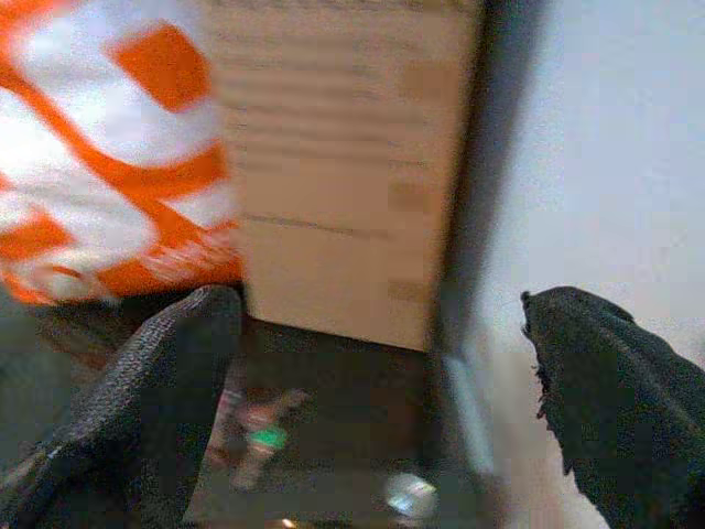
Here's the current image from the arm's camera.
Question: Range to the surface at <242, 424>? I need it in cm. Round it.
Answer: 35cm

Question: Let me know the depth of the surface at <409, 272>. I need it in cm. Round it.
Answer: 35cm

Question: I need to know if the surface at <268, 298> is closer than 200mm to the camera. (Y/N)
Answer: N

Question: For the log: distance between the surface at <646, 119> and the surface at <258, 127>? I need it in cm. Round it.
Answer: 23cm

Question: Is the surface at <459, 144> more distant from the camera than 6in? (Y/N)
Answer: Y

